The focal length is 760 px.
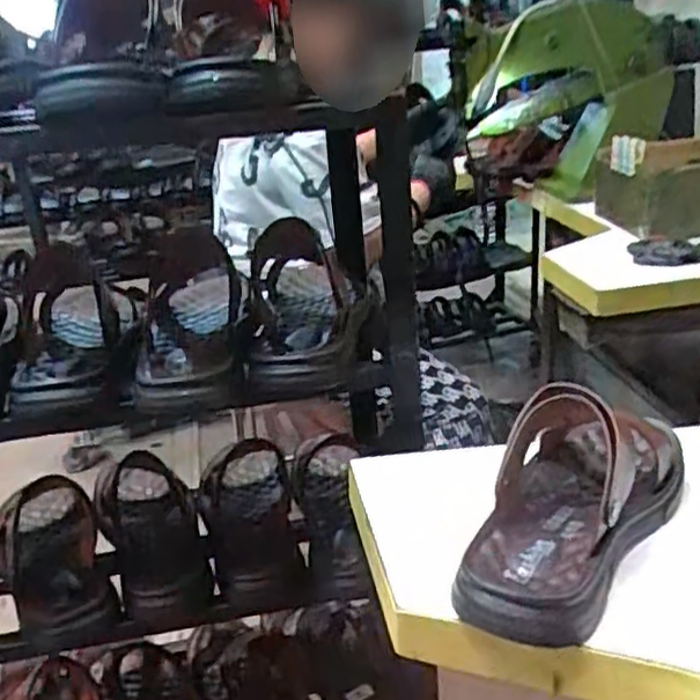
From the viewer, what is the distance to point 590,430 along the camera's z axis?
63.2 cm

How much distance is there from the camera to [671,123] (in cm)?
154.8

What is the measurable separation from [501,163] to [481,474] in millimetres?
1286

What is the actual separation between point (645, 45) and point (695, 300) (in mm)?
687

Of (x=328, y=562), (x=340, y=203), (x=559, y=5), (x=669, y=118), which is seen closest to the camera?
(x=328, y=562)

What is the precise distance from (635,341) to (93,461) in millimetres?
1432

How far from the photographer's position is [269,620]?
947 mm

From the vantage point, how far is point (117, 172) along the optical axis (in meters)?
1.710

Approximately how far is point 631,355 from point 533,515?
1.608 m

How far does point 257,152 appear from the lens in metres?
1.291

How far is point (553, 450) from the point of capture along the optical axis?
2.038ft

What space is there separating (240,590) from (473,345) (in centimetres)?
176.8

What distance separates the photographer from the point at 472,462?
679 millimetres

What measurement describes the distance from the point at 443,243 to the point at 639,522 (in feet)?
6.520

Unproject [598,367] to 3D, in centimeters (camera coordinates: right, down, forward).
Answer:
(66.4, 4.6, 203.0)

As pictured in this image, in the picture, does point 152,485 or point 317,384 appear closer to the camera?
point 317,384

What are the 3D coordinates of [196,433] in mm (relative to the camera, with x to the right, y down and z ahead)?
(-445, 241, 2201)

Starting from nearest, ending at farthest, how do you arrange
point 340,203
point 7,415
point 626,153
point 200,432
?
point 7,415 → point 340,203 → point 626,153 → point 200,432

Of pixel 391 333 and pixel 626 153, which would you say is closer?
pixel 391 333

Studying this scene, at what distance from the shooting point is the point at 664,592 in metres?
0.754

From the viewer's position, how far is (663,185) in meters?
1.204

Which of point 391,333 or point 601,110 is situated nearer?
point 391,333

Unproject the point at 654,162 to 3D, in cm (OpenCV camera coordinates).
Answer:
(50.3, -31.0, 125.7)
